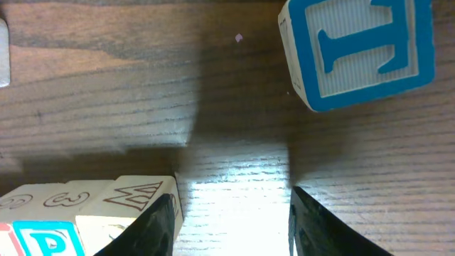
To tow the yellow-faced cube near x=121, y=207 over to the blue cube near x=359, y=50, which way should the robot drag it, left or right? right
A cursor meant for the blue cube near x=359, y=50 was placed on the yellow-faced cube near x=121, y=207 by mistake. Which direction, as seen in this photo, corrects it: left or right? right
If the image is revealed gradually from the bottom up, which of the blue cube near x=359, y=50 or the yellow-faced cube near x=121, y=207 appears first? the yellow-faced cube
